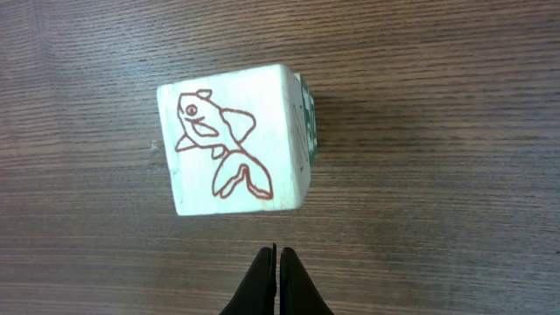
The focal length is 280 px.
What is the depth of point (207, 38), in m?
0.152
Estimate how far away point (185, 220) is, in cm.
16.9
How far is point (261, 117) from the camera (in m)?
0.060
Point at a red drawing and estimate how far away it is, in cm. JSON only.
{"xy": [205, 118], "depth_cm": 6.3}
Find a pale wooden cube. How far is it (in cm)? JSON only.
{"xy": [238, 123], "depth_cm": 6.2}
